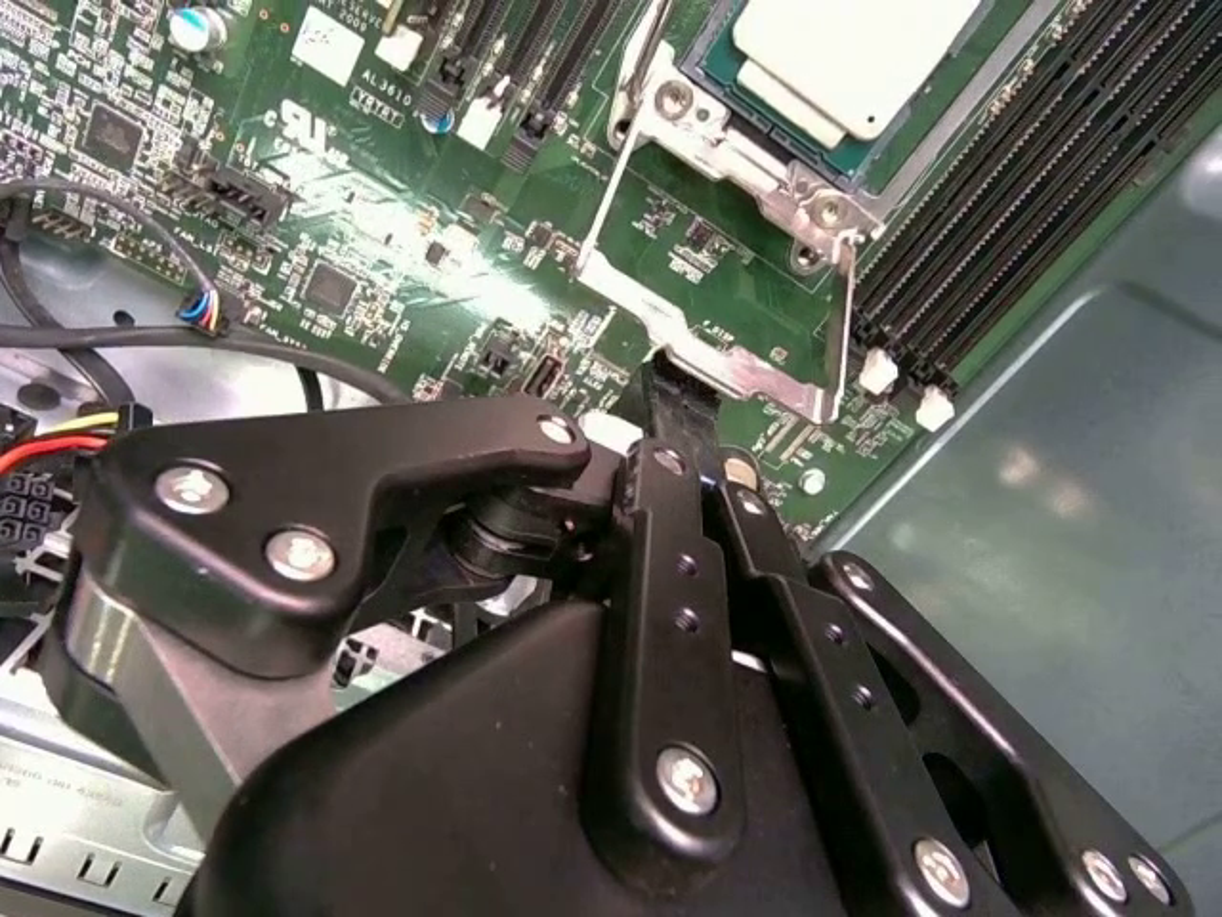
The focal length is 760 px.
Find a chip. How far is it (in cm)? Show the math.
Position in the image: (111, 138)
Edges: (101, 162), (123, 117)
Apparent size = sqrt((123 - 101)^2 + (162 - 117)^2) = 50 px
Real size: about 1.2 cm
Distance from the camera = focal length * real size / apparent size = 760 * 1.2 / 50 = 18.2 cm
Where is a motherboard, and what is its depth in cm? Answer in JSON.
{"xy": [821, 199], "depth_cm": 18.1}
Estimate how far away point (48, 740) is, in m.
0.17
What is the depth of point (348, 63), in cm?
17.1
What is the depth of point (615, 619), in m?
0.08
